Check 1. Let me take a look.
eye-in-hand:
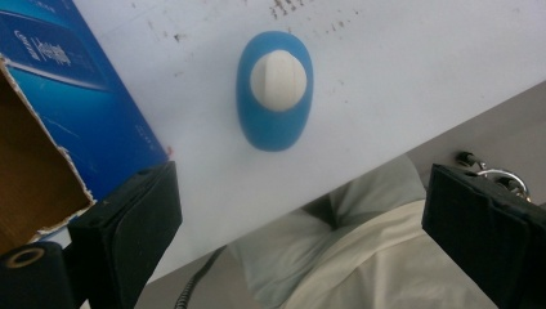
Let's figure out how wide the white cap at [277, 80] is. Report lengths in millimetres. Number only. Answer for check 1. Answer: 32
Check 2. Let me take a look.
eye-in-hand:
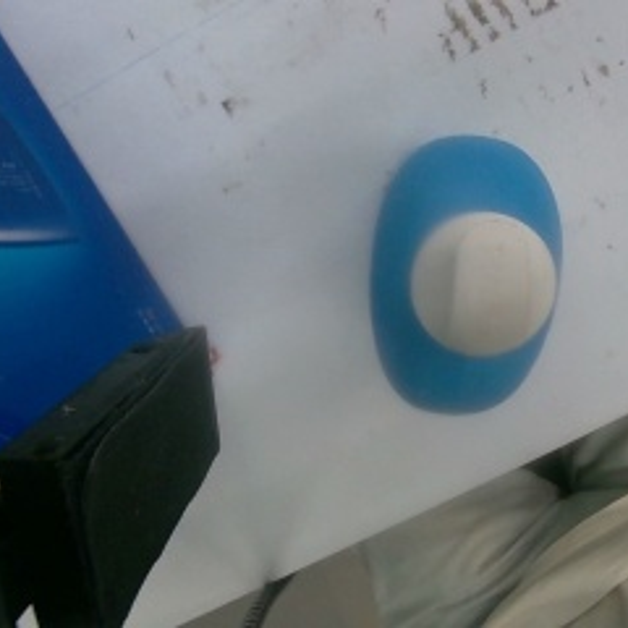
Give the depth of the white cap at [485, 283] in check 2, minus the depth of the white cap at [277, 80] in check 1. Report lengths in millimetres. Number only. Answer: -34
